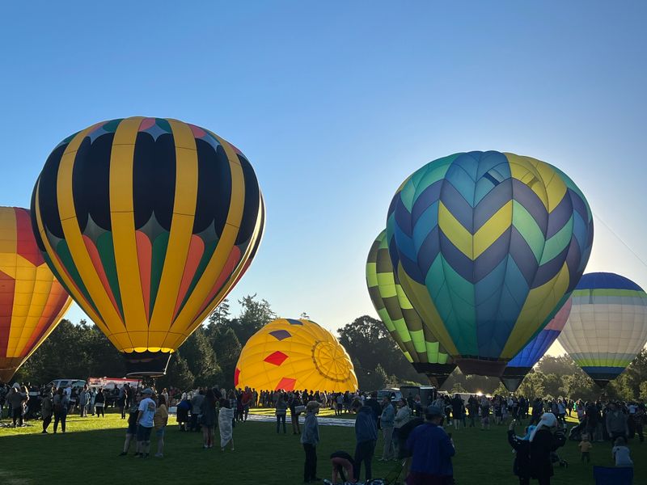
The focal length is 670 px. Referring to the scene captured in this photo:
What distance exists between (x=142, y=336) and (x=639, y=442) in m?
17.9

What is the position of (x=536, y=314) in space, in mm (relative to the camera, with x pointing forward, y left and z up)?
(25188, -7954, -2702)

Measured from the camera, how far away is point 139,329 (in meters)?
24.4

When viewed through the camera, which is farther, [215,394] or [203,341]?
[203,341]

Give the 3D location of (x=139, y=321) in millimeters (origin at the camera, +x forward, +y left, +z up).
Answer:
(24312, 6629, -2841)

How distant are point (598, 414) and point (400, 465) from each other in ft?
49.1

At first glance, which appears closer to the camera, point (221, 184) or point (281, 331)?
point (221, 184)

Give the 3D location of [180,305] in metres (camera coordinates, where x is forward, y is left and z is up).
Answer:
(24.78, 5.24, -2.33)

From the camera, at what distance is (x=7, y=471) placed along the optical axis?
1204 centimetres

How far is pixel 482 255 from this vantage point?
80.5ft

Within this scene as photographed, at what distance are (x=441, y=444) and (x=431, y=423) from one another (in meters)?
0.26

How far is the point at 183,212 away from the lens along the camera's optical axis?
24.4 m

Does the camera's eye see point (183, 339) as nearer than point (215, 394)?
No

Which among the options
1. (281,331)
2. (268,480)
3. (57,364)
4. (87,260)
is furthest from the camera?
(57,364)

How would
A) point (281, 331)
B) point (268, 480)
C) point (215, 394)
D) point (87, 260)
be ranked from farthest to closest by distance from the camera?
point (281, 331) > point (87, 260) > point (215, 394) > point (268, 480)

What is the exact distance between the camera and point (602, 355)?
46.2 meters

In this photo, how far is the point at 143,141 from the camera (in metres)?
25.0

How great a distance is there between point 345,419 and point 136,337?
10251mm

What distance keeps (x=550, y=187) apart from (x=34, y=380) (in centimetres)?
4943

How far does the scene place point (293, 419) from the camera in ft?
68.2

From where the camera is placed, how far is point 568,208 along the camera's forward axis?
84.3ft

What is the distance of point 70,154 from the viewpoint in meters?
25.1

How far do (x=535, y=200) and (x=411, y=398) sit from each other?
9.09 m
